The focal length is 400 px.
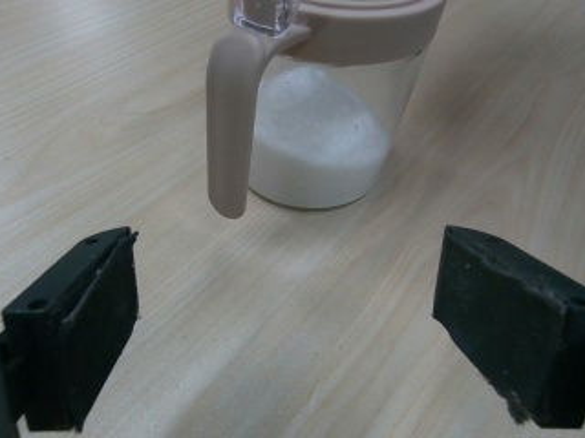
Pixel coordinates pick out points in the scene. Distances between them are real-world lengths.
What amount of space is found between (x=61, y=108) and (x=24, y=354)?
8.49 inches

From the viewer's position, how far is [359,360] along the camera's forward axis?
0.494ft

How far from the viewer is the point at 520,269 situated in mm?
75

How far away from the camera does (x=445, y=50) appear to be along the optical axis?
0.32m

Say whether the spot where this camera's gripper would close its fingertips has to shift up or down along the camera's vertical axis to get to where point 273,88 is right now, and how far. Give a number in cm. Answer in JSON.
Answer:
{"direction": "up", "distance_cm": 5.7}

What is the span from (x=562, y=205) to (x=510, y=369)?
176 millimetres

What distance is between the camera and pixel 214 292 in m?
0.16

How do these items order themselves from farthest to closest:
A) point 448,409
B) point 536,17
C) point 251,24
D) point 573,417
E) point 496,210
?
point 536,17 > point 496,210 > point 448,409 > point 251,24 > point 573,417

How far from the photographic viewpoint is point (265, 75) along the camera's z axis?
0.15 metres

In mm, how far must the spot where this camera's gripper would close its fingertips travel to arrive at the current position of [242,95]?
48

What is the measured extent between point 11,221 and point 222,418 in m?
0.13

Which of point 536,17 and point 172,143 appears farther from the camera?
point 536,17

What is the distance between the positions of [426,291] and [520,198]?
0.282 ft

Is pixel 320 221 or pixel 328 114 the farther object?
pixel 320 221

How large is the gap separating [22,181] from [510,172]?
10.27 inches

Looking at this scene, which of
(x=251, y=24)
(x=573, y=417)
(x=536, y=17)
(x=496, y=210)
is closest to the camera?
(x=573, y=417)

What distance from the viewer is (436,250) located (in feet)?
0.62

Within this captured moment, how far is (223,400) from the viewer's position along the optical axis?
13.5 centimetres

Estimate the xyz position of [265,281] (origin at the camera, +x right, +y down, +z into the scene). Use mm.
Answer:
(-12, 27, 168)

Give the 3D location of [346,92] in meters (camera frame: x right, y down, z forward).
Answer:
(0.019, -0.047, 0.148)

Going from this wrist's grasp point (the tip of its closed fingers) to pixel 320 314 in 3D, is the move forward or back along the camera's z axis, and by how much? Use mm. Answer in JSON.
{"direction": "forward", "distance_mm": 47}

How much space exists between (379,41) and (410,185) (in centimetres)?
9.9

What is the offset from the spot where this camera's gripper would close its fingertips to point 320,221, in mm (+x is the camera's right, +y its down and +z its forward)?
(14, -6, 79)

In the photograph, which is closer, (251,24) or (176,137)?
(251,24)

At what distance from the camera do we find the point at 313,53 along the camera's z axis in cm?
13.2

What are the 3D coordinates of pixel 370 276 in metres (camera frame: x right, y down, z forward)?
(0.033, 0.025, 0.175)

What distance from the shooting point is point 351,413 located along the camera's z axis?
138 millimetres
